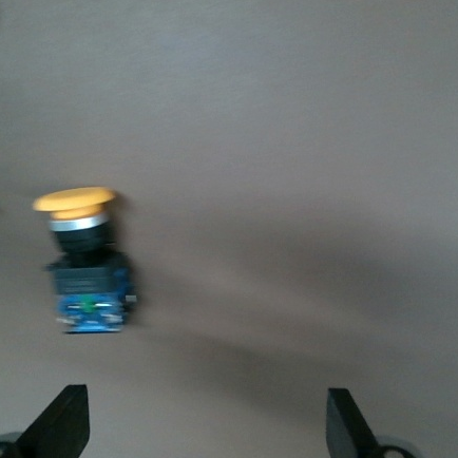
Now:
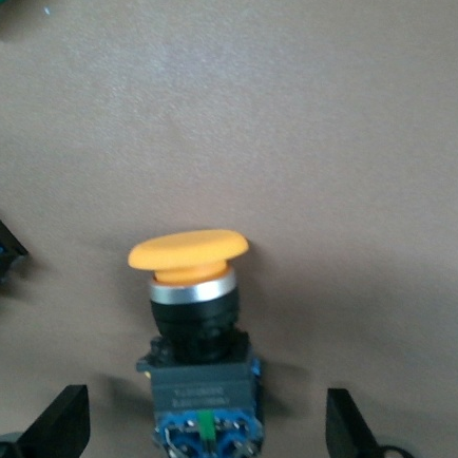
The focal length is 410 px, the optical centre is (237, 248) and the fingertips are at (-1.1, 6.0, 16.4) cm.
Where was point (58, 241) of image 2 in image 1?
[2, 190]
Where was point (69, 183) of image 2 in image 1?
[7, 154]
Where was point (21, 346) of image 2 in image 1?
out of view
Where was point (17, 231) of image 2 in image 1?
out of view
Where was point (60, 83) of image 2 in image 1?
out of view
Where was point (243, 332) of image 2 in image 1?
[112, 248]
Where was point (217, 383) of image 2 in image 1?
[91, 278]
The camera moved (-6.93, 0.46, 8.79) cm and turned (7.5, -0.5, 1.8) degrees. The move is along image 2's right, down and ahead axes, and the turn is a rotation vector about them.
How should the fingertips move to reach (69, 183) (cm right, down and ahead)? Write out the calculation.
Same point in image 1: (7, 154)
Lens distortion: small
Corrected for the turn = (7, 154) rotated by (-7.5, 0.5, -1.8) degrees = (14, 216)
Parallax in x = 14 − 69 = -55 px
Pixels from centre = 14 − 237 = -223 px
Depth = (focal length × move right − pixels from centre × move ahead) ÷ parallax = (410 × (-6.93) − (-223) × 8.79) ÷ (-55) = (-2841.3 − (-1960.17)) ÷ (-55) = -881.13 ÷ (-55) = 16.0 cm
Right of the camera = (x − centre x) × depth ÷ focal length = (69 − 237) × 16.0 ÷ 410 = -6.6 cm
Down from the camera = (y − centre y) × depth ÷ focal length = (183 − 248) × 16.0 ÷ 410 = -2.5 cm
From the fingertips = (right, down, depth) − fingertips = (-6.6, -2.5, 16.0) − (-1.1, 6.0, 16.4) = (-5.5, -8.5, -0.4) cm
If I closed now, would that point be between the fingertips? no
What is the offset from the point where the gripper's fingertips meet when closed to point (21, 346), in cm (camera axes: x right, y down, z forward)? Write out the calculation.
Same point in image 1: out of view, so can't triangulate
Depth ≈ 16.0 cm
Right of the camera = (x − centre x) × depth ÷ focal length = (21 − 237) × 16.0 ÷ 410 = -8.4 cm
Down from the camera = (y − centre y) × depth ÷ focal length = (346 − 248) × 16.0 ÷ 410 = 3.8 cm
From the fingertips = (right, down, depth) − fingertips = (-8.4, 3.8, 16.0) − (-1.1, 6.0, 16.4) = (-7.3, -2.2, -0.4) cm
If I closed now, would that point be between the fingertips? no
